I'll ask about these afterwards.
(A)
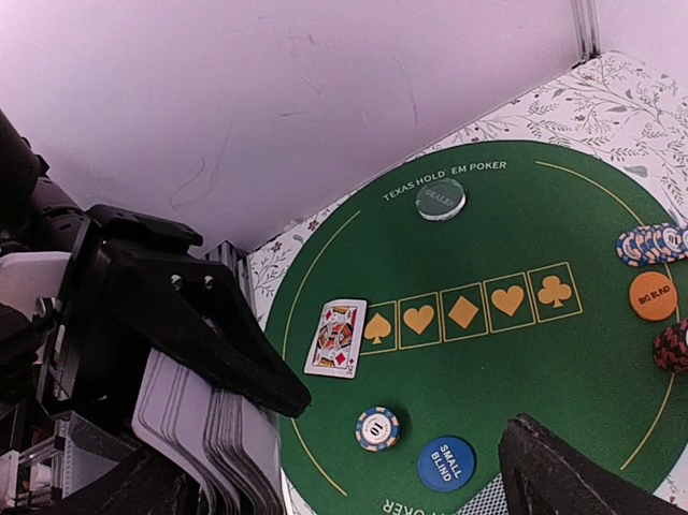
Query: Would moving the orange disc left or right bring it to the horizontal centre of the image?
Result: left
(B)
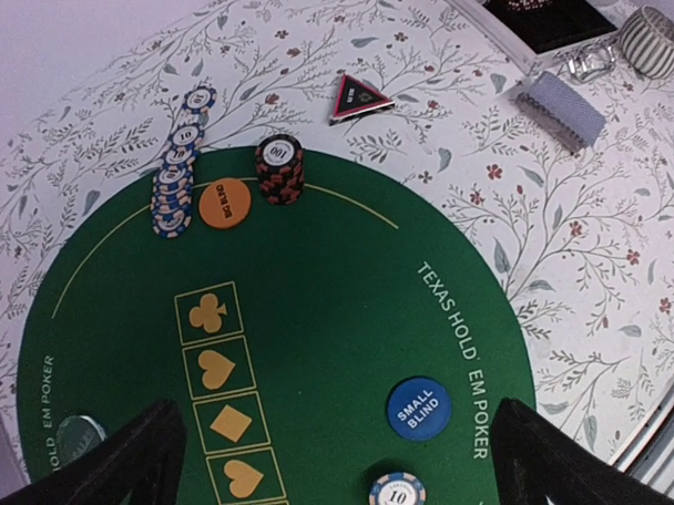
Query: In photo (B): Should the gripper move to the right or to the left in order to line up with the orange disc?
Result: left
